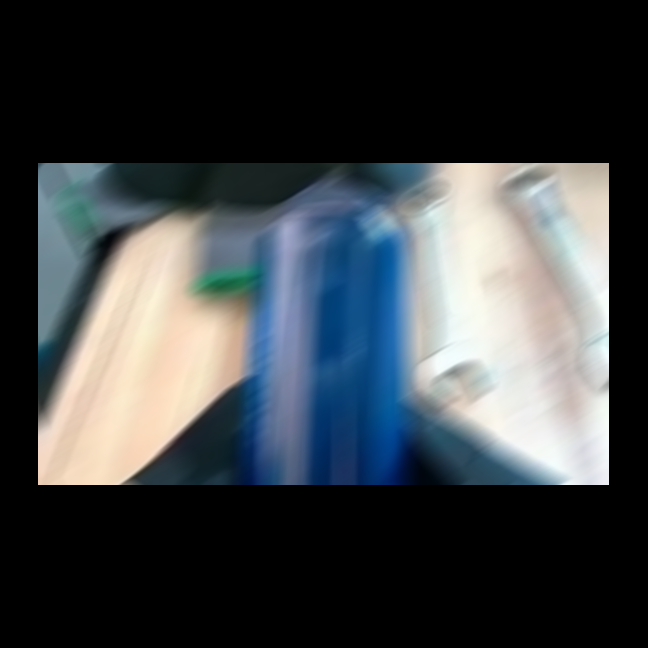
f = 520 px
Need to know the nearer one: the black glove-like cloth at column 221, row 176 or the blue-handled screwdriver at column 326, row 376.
The blue-handled screwdriver.
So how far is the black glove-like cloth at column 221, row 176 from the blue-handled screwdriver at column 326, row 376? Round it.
Around 26 cm.
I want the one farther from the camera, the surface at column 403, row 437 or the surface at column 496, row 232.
The surface at column 496, row 232.
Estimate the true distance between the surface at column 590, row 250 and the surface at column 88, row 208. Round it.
Around 31 cm.
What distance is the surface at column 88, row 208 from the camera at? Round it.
Around 34 cm.
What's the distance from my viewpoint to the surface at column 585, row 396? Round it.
Around 24 cm.
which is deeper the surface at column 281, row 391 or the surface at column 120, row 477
The surface at column 120, row 477.
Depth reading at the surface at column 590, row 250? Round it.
Around 28 cm.
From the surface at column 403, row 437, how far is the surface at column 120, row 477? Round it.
Around 22 cm.
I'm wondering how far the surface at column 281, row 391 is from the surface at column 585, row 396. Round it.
Around 21 cm.
